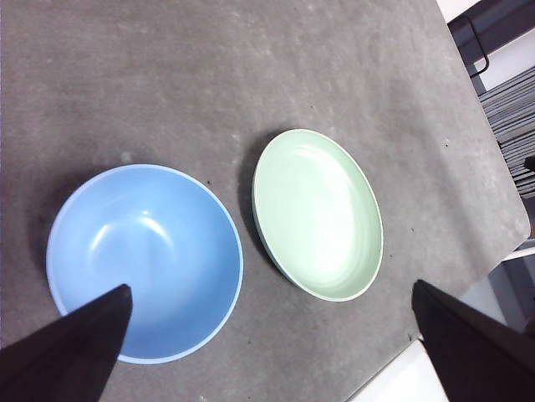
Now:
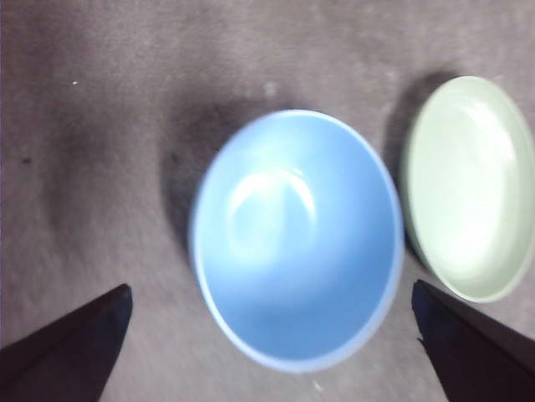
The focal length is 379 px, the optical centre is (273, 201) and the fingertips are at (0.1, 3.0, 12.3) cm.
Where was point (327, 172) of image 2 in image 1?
[177, 212]
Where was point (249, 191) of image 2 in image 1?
[106, 236]
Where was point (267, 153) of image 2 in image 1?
[117, 203]
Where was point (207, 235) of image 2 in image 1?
[65, 274]
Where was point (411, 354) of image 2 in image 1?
[293, 360]
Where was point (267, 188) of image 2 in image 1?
[124, 232]
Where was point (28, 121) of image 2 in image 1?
out of view
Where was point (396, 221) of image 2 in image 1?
[238, 242]
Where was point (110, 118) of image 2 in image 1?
out of view
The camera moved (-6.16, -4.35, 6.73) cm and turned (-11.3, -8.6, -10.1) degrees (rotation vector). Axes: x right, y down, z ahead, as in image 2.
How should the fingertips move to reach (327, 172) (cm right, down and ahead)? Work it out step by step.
Same point in image 1: (177, 212)
Lens distortion: small
With the camera's turn undone = (177, 212) rotated by (11.3, 8.6, 10.1) degrees = (241, 126)
Disparity in x = 241 − 327 = -86 px
Pixels from centre = 241 − 273 = -32 px
Depth = (focal length × move right − pixels from centre × move ahead) ÷ disparity = (379 × (-6.16) − (-32) × 6.73) ÷ (-86) = (-2334.64 − (-215.36)) ÷ (-86) = -2119.28 ÷ (-86) = 24.6 cm
Right of the camera = (x − centre x) × depth ÷ focal length = (327 − 273) × 24.6 ÷ 379 = 3.5 cm
Down from the camera = (y − centre y) × depth ÷ focal length = (172 − 201) × 24.6 ÷ 379 = -1.9 cm
Offset = (right, down, depth) − fingertips = (3.5, -1.9, 24.6) − (0.1, 3.0, 12.3) = (3.4, -4.9, 12.3) cm
Between the fingers? no
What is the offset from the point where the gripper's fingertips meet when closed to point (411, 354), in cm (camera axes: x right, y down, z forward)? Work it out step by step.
Same point in image 1: (293, 360)
Lens distortion: small
With the camera's turn undone = (293, 360) rotated by (11.3, 8.6, 10.1) degrees = (327, 285)
Disparity in x = 327 − 411 = -84 px
Pixels from centre = 327 − 273 = 54 px
Depth = (focal length × move right − pixels from centre × move ahead) ÷ disparity = (379 × (-6.16) − 54 × 6.73) ÷ (-84) = (-2334.64 − 363.42) ÷ (-84) = -2698.06 ÷ (-84) = 32.1 cm
Right of the camera = (x − centre x) × depth ÷ focal length = (411 − 273) × 32.1 ÷ 379 = 11.7 cm
Down from the camera = (y − centre y) × depth ÷ focal length = (354 − 201) × 32.1 ÷ 379 = 13.0 cm
Offset = (right, down, depth) − fingertips = (11.7, 13.0, 32.1) − (0.1, 3.0, 12.3) = (11.6, 10.0, 19.8) cm
Between the fingers? no
